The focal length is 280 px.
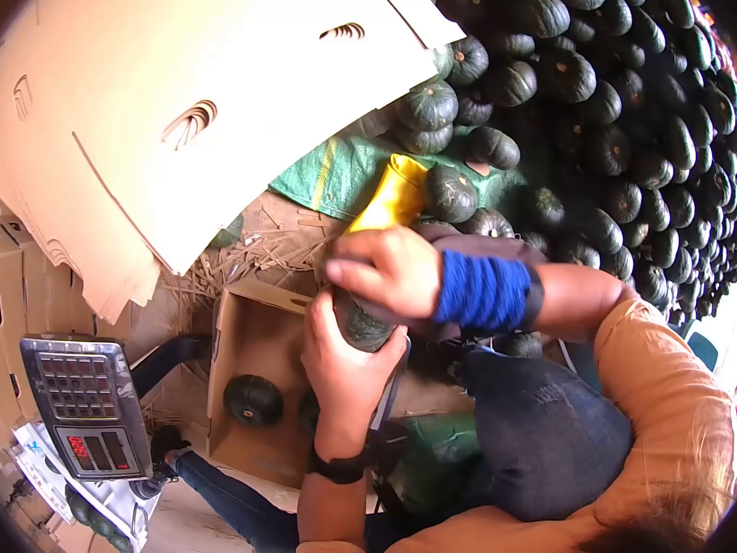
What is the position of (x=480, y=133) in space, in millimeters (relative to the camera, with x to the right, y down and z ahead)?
(189, -240, 407)

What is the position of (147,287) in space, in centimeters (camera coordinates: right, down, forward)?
(-20.2, 1.1, 20.1)

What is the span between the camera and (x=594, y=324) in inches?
8.55

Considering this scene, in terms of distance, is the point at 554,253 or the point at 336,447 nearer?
the point at 336,447

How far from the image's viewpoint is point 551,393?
17.6 cm

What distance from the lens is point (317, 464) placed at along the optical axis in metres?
0.234

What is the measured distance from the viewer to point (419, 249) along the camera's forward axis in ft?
0.768

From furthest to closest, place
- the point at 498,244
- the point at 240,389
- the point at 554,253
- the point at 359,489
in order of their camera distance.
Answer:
1. the point at 554,253
2. the point at 498,244
3. the point at 240,389
4. the point at 359,489

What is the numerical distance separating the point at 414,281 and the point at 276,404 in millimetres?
326

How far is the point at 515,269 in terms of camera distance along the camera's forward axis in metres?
0.229

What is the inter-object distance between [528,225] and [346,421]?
0.486 m

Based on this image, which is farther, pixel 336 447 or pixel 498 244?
pixel 498 244

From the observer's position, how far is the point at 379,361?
0.809 ft

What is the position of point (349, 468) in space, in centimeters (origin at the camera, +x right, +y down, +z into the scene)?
(-1.8, 19.1, 23.5)

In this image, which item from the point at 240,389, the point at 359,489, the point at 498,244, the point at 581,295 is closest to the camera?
the point at 581,295

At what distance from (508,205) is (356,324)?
42.6 cm

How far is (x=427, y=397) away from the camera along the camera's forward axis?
56.7cm

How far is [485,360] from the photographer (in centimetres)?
35.3

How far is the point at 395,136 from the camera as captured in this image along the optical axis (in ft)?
1.446

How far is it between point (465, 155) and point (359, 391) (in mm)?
429

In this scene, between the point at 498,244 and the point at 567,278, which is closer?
the point at 567,278

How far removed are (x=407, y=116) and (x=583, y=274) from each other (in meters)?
0.321

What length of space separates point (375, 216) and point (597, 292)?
34.6cm
